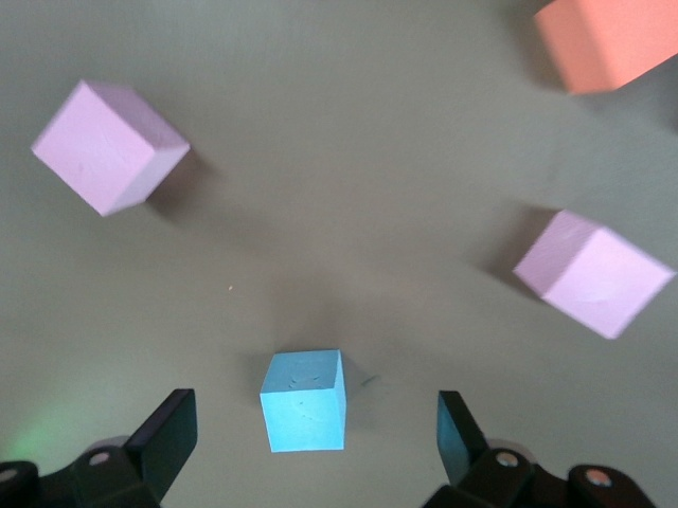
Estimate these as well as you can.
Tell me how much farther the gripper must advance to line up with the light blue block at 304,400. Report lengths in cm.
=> 15.4 cm
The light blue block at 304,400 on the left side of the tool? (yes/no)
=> yes
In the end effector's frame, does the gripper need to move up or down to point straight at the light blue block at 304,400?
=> down
